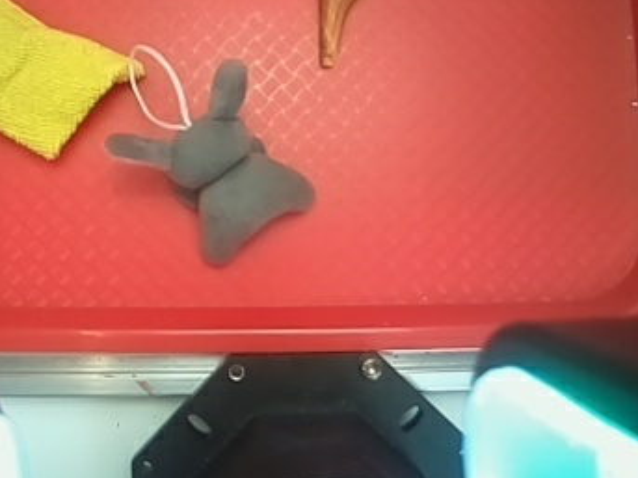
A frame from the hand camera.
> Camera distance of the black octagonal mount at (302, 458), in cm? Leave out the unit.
23.0
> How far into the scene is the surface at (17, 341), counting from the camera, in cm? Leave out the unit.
26.1
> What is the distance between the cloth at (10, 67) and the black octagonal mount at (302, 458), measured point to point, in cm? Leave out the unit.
19.9
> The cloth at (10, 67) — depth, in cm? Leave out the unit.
24.6
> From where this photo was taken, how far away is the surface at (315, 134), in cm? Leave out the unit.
28.6
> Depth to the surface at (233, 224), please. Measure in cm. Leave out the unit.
25.6
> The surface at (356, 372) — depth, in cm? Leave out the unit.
27.4
